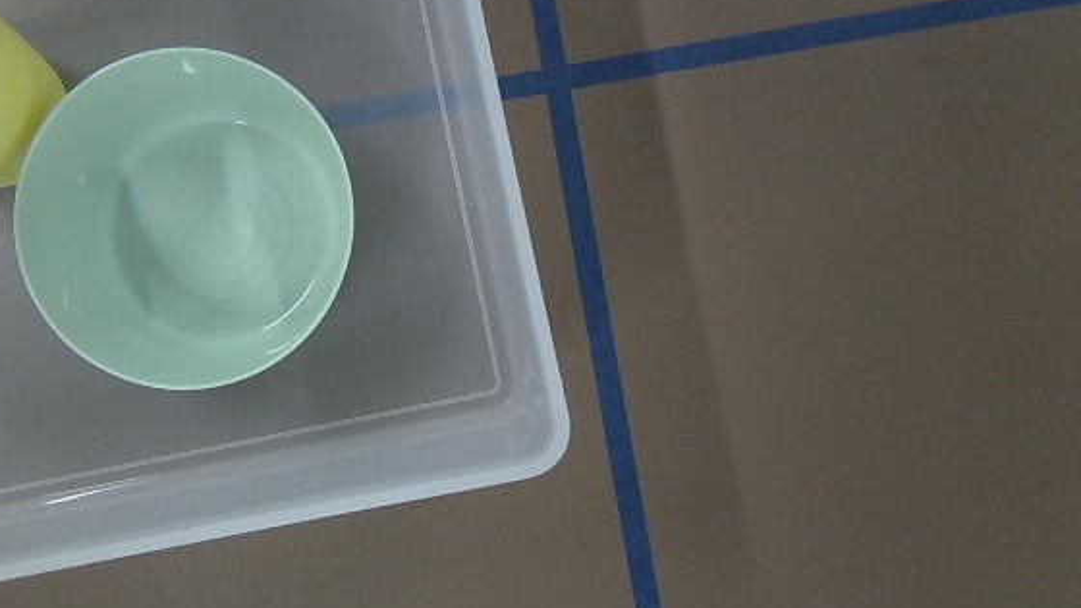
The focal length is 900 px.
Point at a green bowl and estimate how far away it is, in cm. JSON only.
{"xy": [182, 219], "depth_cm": 35.6}
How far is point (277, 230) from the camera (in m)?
0.354
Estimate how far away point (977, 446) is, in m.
0.351
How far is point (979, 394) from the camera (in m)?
0.352
